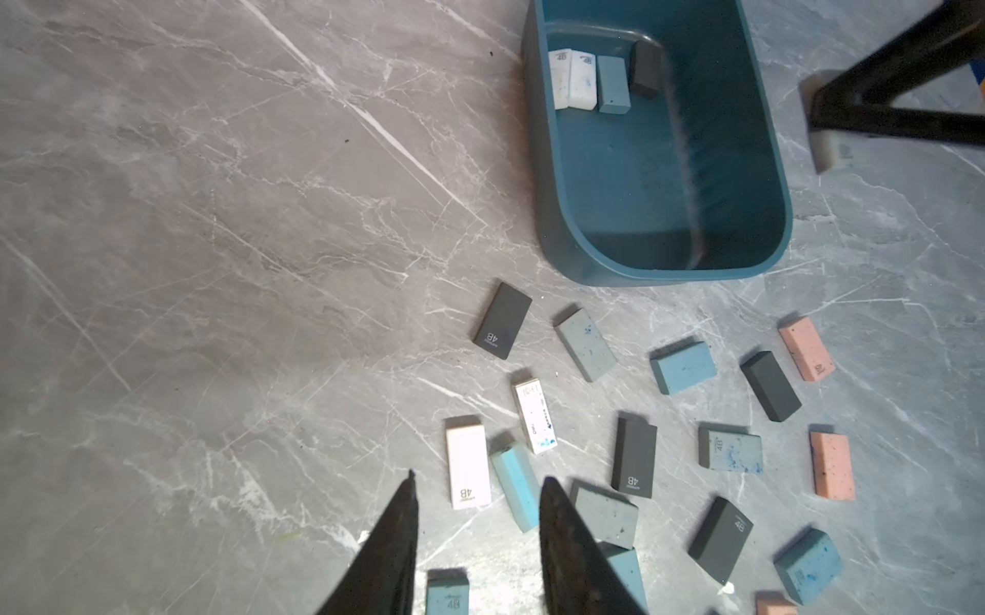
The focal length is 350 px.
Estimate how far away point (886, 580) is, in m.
0.261
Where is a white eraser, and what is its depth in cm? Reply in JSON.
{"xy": [467, 438], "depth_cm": 21.7}
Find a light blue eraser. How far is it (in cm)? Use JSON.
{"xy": [685, 368], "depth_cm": 25.3}
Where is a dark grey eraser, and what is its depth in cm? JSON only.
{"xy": [634, 432], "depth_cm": 23.7}
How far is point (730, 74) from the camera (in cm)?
25.9
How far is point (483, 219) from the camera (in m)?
0.258
